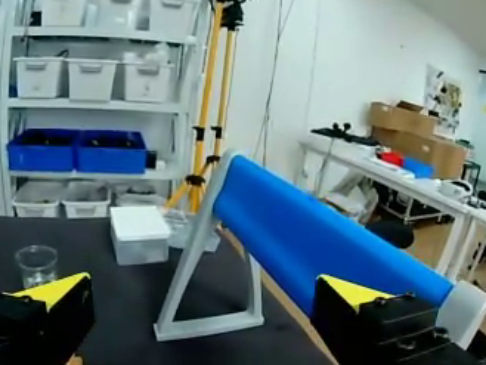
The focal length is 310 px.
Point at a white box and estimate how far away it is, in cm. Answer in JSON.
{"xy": [138, 226], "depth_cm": 58.2}
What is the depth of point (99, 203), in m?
1.812
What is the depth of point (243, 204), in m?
0.296
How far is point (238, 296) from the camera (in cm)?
50.6
